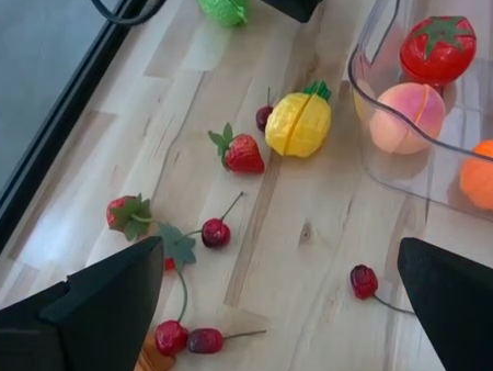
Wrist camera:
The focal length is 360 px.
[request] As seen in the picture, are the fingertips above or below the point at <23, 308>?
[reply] In the picture, the fingertips are above the point at <23, 308>.
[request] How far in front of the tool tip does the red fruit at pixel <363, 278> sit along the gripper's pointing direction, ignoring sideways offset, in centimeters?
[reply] Something like 10.7 centimeters.
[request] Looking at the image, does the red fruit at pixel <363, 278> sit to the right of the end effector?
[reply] Yes.
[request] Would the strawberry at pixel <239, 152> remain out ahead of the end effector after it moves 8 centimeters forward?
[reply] Yes.
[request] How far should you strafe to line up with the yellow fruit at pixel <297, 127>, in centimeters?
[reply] About 2.5 centimeters to the right.
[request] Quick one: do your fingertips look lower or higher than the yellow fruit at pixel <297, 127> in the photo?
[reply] The fingertips are lower in the photo.
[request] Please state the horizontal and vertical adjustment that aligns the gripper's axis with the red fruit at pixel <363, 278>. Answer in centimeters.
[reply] Move the gripper 6.5 centimeters to the right and 8.1 centimeters down.
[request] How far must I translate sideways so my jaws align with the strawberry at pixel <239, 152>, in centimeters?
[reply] About 2.0 centimeters to the left, I think.
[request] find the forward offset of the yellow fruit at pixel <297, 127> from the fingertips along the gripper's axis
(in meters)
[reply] Close to 0.179 meters.
